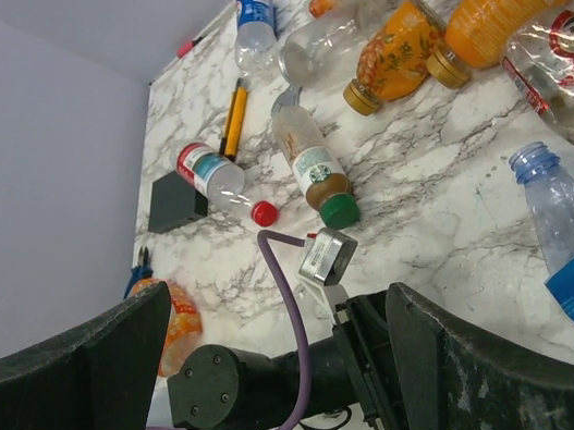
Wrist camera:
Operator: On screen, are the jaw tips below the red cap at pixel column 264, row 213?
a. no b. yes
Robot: b.
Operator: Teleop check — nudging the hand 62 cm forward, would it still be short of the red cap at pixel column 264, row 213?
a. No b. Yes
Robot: a.
